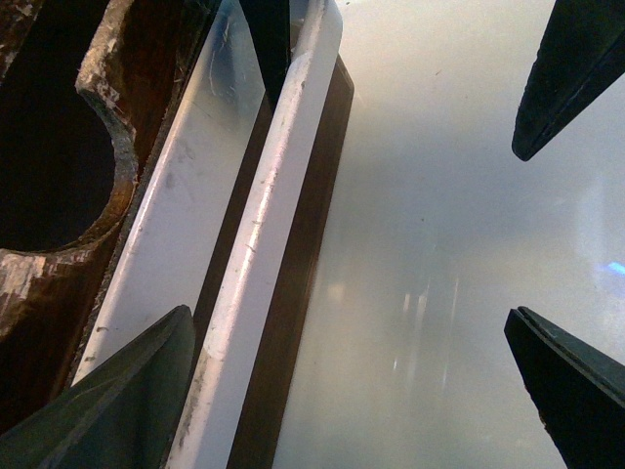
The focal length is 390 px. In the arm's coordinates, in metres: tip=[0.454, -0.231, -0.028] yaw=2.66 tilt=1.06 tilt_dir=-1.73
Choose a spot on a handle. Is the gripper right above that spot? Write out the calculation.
Handle: pixel (263, 216)
Going straight down, the gripper lands at: (451, 380)
Gap right in the image ≈ -0.013 m
Gap up in the image ≈ 0.025 m
Image right, in the arm's axes = (cos(yaw), sin(yaw)) = (cos(2.66), sin(2.66)) = (-0.886, 0.463)
Image up, in the arm's axes = (-sin(yaw), cos(yaw)) = (-0.463, -0.886)
Move = gap right × image right + gap up × image up = -0.013 × (-0.886, 0.463) + 0.025 × (-0.463, -0.886) = (0.000, -0.028) m
Target = tip + move = (0.454, -0.231) + (0.000, -0.028) = (0.454, -0.259) m
Length of the move = √(0.000² + (-0.028)²) = 0.028 m
Lined up (within 0.02 m)? 0.028 ≥ 0.02, so no
